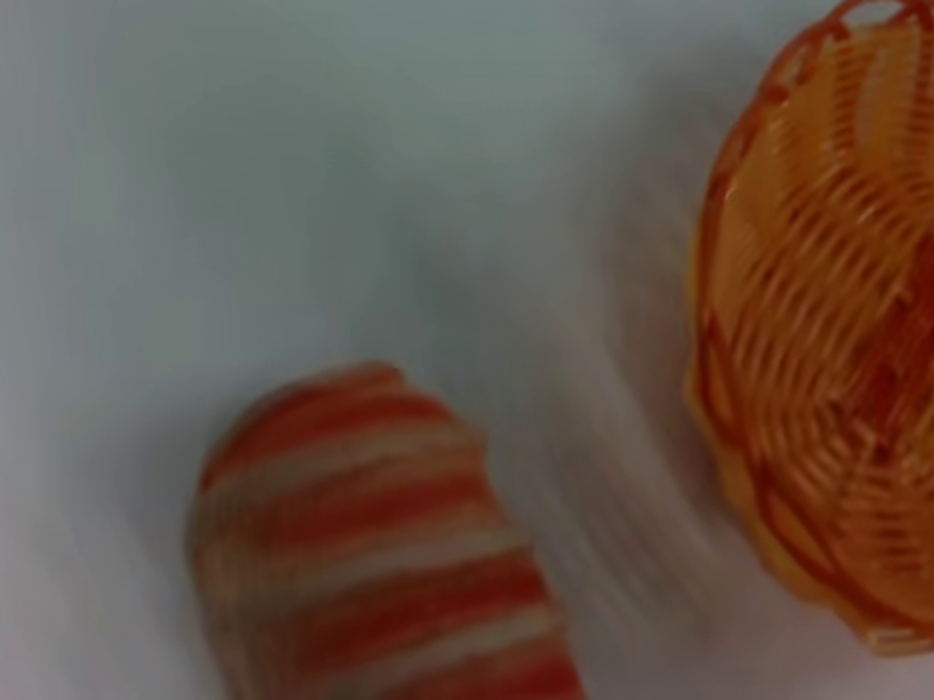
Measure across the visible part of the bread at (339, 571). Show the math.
Real span ≈ 5.7 cm
Endpoints: (203, 609), (511, 525)
Span in the image = √((511 - 203)² + (609 - 525)²) = 319 px
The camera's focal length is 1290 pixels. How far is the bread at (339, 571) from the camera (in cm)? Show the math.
Depth = focal length · real span / span in the image = 1290 · 5.7 / 319 = 23.1 cm
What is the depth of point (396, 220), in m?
0.298
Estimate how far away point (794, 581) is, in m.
0.242
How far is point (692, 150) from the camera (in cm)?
33.7
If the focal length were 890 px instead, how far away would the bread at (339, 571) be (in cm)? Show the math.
Depth = focal length · real span / span in the image = 890 · 5.7 / 319 = 15.9 cm
